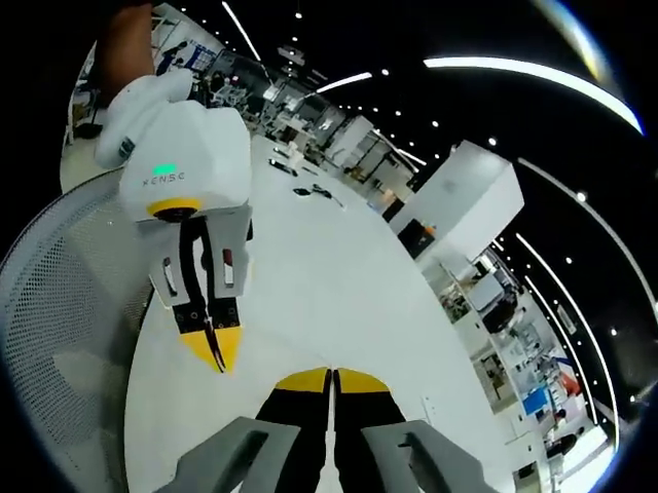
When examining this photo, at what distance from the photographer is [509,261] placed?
473.7 centimetres

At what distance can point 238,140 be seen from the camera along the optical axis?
87mm

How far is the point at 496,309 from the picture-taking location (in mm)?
2180

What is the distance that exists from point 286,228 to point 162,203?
539 mm

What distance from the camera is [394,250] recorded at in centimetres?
123.0

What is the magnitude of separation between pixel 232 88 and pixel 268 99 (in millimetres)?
1136

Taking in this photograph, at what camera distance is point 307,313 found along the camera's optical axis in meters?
0.41

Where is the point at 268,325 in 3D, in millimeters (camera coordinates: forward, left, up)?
(335, 101, -102)

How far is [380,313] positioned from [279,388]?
0.55 m

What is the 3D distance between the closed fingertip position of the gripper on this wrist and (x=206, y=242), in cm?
12.2

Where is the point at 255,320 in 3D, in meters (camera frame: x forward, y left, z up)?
(0.323, 0.120, -0.092)

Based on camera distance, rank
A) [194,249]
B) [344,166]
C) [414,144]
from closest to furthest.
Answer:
[194,249]
[414,144]
[344,166]

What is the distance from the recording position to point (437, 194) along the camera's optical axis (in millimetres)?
3001

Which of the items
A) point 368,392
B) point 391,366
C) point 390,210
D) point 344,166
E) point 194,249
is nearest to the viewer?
point 368,392

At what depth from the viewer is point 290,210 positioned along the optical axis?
2.280ft

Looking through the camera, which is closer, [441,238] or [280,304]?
[280,304]

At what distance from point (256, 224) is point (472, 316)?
272.4 centimetres

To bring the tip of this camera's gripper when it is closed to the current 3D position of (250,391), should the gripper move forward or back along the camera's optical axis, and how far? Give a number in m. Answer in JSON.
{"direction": "forward", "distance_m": 0.106}

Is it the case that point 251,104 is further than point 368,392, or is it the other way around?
point 251,104

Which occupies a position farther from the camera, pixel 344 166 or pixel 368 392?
pixel 344 166

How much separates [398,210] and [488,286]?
204.4 cm

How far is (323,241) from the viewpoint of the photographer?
2.259 ft

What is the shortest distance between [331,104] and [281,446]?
22.632 feet

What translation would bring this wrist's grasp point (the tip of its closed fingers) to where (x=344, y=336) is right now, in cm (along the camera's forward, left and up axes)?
(31.0, -1.9, -9.9)

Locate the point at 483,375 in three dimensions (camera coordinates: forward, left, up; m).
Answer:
(3.083, -3.062, -2.244)

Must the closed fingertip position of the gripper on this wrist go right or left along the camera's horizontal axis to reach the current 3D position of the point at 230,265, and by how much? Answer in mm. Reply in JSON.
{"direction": "left", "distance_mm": 83}

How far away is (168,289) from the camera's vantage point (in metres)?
0.13
